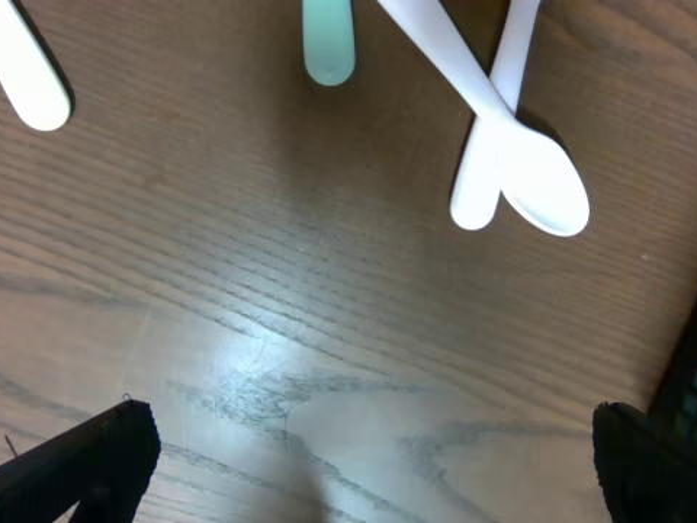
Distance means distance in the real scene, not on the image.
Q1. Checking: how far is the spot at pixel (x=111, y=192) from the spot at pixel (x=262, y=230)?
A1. 2.8 in

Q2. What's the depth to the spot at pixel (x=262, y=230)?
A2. 8.8 in

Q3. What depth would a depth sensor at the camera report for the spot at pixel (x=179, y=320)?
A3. 9.1 in

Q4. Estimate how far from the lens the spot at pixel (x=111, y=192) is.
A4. 8.6 in

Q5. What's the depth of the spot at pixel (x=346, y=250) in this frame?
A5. 9.0 in

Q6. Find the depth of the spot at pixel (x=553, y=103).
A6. 8.6 in

